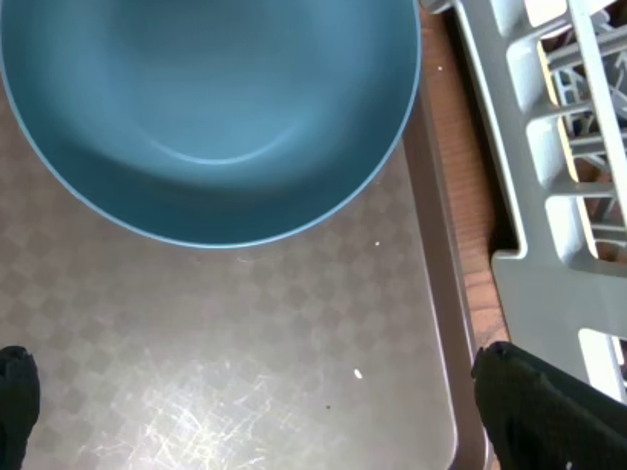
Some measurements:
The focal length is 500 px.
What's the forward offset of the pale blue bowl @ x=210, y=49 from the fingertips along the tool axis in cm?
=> 21.9 cm more.
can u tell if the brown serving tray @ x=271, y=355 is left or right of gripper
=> Right for the brown serving tray.
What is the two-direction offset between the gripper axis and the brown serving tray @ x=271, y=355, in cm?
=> Aligning the claw with the brown serving tray @ x=271, y=355 in the gripper's frame takes 1.1 cm to the right and 13.8 cm down.
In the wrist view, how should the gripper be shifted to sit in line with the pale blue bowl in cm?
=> Jog 2.4 cm to the left and 2.2 cm up.
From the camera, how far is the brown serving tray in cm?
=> The brown serving tray sits about 28.8 cm away.
